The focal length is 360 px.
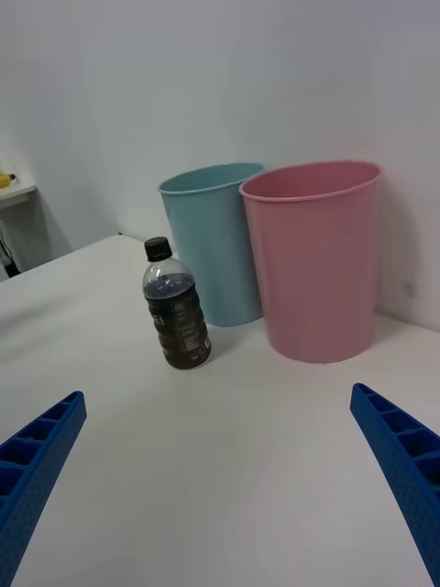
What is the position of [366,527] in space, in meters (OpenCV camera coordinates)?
(0.122, 0.189, 0.291)

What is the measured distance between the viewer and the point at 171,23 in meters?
0.582

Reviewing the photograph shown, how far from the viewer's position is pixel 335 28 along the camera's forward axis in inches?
16.00

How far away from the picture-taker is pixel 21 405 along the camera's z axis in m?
0.502

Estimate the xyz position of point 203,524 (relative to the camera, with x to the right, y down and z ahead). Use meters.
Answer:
(-0.012, 0.203, 0.317)

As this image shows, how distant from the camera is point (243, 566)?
0.930 ft

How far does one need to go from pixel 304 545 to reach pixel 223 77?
60.8cm

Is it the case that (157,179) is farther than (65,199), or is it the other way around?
(65,199)

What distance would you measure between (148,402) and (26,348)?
309 millimetres

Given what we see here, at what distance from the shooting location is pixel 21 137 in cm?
142.8

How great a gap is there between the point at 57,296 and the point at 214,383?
0.496m

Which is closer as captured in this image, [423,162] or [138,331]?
[423,162]

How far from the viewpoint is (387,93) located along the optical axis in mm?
397

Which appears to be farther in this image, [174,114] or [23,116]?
[23,116]

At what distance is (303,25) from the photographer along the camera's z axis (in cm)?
43.1

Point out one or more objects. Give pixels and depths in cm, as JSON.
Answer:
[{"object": "bottle", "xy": [177, 316], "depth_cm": 45.9}]

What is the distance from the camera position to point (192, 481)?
35.6 cm

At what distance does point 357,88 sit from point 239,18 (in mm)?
205
